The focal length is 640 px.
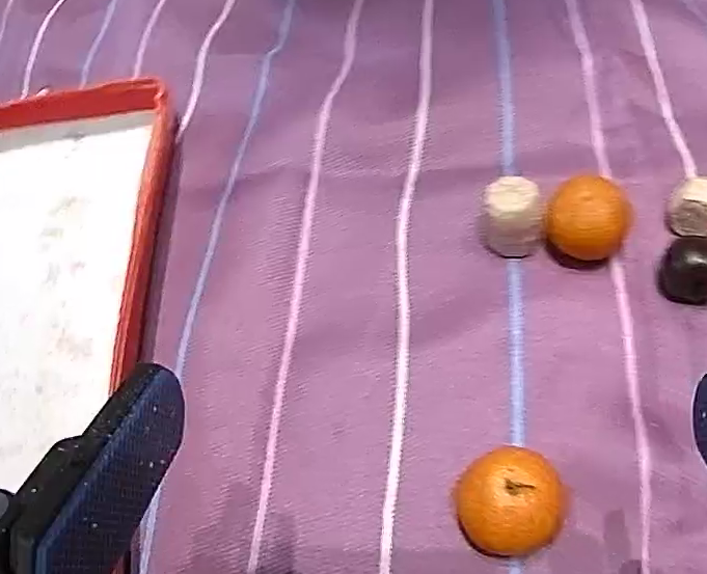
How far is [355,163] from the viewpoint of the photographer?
28.9cm

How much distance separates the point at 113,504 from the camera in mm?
92

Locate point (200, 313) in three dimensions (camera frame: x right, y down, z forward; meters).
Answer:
(-0.063, 0.012, 0.261)

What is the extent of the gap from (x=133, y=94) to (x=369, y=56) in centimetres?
12.9

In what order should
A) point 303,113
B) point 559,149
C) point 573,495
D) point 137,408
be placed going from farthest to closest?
point 303,113 > point 559,149 > point 573,495 > point 137,408

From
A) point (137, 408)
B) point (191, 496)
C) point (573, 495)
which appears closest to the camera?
point (137, 408)

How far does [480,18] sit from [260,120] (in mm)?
141

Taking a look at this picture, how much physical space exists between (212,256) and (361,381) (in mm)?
89

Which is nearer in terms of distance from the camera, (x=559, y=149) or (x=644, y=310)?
(x=644, y=310)

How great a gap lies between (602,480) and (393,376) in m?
0.08

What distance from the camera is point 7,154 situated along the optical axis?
0.34 metres

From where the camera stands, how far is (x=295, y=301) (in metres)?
0.26

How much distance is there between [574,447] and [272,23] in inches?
11.40

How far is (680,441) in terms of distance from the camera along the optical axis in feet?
0.65

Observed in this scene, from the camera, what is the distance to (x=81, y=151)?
327mm

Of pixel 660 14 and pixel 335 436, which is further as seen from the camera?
pixel 660 14

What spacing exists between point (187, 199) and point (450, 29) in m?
0.17

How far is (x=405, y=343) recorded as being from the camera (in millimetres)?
241

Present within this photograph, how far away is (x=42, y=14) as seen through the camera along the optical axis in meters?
0.37

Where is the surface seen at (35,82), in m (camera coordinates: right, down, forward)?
(-0.208, -0.121, 0.359)

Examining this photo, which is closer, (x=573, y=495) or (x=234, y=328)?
(x=573, y=495)

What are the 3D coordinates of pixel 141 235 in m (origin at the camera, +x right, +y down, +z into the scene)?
(-0.088, -0.019, 0.254)

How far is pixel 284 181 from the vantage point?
0.950 ft
